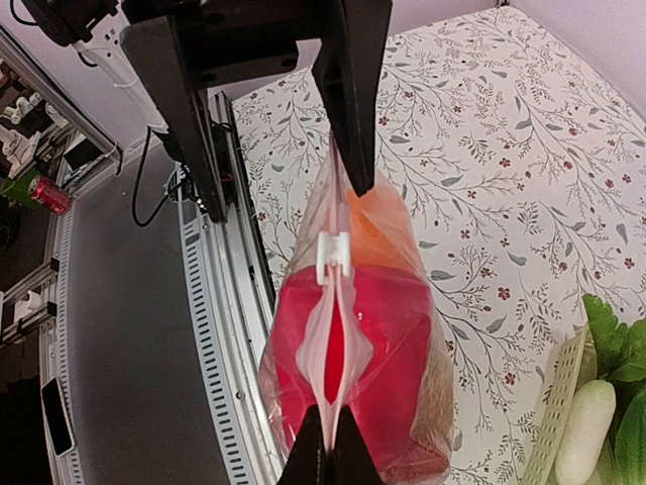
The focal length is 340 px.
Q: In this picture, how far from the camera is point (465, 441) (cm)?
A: 32.4 cm
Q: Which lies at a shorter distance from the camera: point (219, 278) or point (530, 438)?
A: Point (530, 438)
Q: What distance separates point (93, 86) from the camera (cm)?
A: 56.5 cm
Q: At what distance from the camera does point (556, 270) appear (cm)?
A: 37.1 cm
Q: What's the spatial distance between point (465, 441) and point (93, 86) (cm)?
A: 88.7 cm
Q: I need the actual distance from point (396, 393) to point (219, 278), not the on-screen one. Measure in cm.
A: 43.5 cm
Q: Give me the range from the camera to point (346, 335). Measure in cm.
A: 9.2 cm
